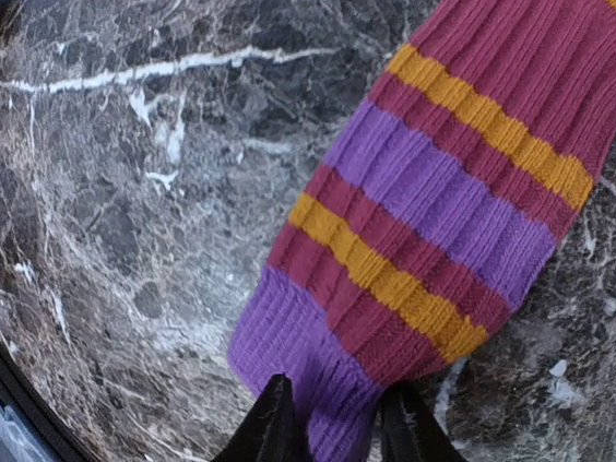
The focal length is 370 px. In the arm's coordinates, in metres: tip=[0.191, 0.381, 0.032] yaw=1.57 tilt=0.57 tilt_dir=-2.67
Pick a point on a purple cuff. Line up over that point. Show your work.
Purple cuff: pixel (282, 335)
Spot straight below the gripper: (342, 388)
Error right in the image ≈ -0.023 m
Error up in the image ≈ 0.010 m
Image right, in the arm's axes = (cos(yaw), sin(yaw)) = (cos(1.57), sin(1.57)) = (0.001, 1.000)
Image up, in the arm's axes = (-sin(yaw), cos(yaw)) = (-1.000, 0.001)
Move = error right × image right + error up × image up = -0.023 × (0.001, 1.000) + 0.010 × (-1.000, 0.001) = (-0.010, -0.023) m
Goal = tip + move = (0.191, 0.381) + (-0.010, -0.023) = (0.181, 0.358) m
Distance to move = √((-0.010)² + (-0.023)²) = 0.025 m
Lined up to begin with (within 0.02 m)? 0.025 ≥ 0.02, so no
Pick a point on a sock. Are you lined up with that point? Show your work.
Sock: pixel (423, 229)
Spot straight below the gripper: (342, 388)
Error right in the image ≈ 0.021 m
Error up in the image ≈ 0.044 m
Image right, in the arm's axes = (cos(yaw), sin(yaw)) = (cos(1.57), sin(1.57)) = (0.001, 1.000)
Image up, in the arm's axes = (-sin(yaw), cos(yaw)) = (-1.000, 0.001)
Move = error right × image right + error up × image up = 0.021 × (0.001, 1.000) + 0.044 × (-1.000, 0.001) = (-0.044, 0.021) m
Goal = tip + move = (0.191, 0.381) + (-0.044, 0.021) = (0.147, 0.402) m
Distance to move = √((-0.044)² + 0.021²) = 0.049 m
Lined up (within 0.02 m)? 0.049 ≥ 0.02, so no
